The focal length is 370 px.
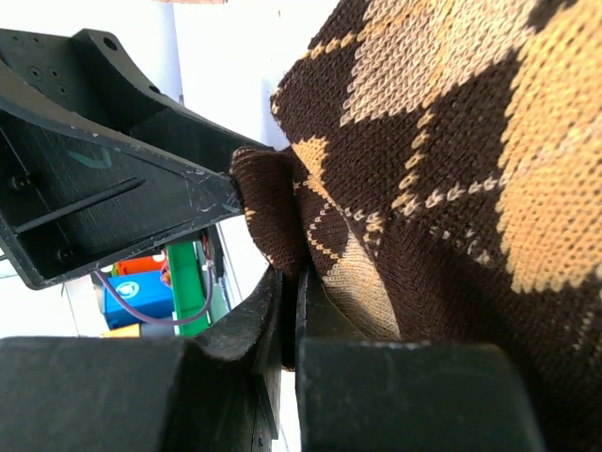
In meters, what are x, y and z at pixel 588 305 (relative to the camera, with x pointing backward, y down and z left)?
(-0.054, 0.012, -0.041)

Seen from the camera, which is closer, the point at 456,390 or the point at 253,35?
the point at 456,390

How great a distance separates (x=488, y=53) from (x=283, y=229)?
0.08 m

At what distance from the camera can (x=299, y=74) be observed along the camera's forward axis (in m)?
0.10

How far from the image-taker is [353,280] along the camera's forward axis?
11.2 centimetres

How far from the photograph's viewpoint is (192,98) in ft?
1.65

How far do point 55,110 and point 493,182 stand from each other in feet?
0.46

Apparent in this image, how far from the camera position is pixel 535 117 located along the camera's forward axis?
0.06 metres

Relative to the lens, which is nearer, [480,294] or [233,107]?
[480,294]

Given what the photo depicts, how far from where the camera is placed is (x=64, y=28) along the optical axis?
0.57m

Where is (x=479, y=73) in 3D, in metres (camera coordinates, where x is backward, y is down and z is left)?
(-0.064, -0.026, -0.030)

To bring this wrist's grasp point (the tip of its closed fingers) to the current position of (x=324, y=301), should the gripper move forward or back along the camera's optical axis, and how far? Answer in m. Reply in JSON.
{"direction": "back", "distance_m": 0.049}

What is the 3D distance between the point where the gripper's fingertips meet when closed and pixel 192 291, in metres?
0.74

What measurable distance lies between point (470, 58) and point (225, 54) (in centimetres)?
22.8

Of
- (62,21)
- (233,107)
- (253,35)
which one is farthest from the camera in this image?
(62,21)

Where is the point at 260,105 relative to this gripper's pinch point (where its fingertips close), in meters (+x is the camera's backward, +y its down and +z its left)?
(-0.048, -0.081, 0.021)

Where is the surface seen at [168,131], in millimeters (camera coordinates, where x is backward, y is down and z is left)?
(-183, -46, 69)

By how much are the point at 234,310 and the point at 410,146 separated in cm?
5.8

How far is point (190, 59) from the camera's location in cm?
45.1

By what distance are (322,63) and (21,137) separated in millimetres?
117

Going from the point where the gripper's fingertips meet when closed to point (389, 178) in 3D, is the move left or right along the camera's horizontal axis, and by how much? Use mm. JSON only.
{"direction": "right", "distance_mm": 24}

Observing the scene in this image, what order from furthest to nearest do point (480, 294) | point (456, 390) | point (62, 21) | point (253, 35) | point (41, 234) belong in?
point (62, 21) > point (253, 35) > point (41, 234) > point (480, 294) > point (456, 390)

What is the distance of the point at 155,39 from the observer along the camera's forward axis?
61.6 centimetres

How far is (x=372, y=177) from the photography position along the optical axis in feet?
0.29

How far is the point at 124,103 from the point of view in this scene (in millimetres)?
184

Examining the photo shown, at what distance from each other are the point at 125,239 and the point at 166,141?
6.3 centimetres

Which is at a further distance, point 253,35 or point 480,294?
point 253,35
